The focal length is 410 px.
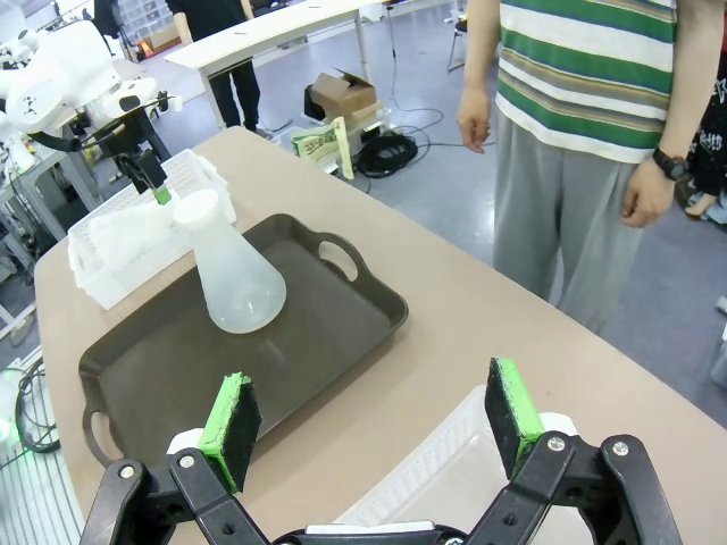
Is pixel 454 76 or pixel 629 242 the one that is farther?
pixel 454 76

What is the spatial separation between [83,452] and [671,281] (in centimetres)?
197.9

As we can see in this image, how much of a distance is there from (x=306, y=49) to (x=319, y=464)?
4602mm

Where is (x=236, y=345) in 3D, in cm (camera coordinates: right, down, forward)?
(-15.8, 7.9, 48.9)

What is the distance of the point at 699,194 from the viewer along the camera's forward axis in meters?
1.627

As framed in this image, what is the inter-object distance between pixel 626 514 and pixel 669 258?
1956mm

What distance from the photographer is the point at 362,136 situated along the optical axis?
7.393ft

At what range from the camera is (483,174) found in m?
2.045

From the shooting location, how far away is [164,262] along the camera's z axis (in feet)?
1.979

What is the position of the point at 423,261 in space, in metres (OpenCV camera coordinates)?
(0.075, -0.026, 0.530)

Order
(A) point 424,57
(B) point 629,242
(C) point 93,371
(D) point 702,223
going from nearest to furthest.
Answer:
(C) point 93,371, (B) point 629,242, (D) point 702,223, (A) point 424,57

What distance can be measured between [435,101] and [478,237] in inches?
53.76

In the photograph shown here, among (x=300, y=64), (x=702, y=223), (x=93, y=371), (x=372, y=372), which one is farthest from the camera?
(x=300, y=64)

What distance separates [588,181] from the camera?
64.0cm

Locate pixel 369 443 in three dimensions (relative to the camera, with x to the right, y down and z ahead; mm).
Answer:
(5, 159, 386)

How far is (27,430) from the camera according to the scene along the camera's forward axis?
595mm

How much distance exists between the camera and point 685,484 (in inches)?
11.08

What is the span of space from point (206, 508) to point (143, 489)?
2.0cm

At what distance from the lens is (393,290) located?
508 mm

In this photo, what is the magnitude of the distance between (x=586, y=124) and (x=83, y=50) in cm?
75.2

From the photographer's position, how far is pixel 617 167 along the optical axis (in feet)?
1.909

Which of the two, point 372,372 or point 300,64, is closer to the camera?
point 372,372

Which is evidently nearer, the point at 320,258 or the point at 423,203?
the point at 320,258
